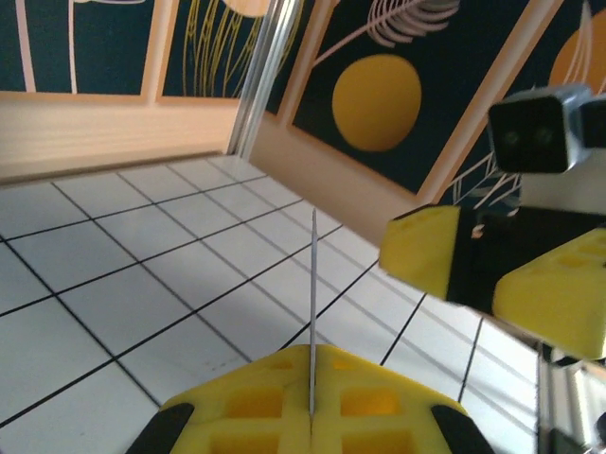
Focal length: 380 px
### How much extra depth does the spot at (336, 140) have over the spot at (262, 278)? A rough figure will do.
0.25 m

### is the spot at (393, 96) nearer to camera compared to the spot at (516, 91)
nope

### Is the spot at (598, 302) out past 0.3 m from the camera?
nope

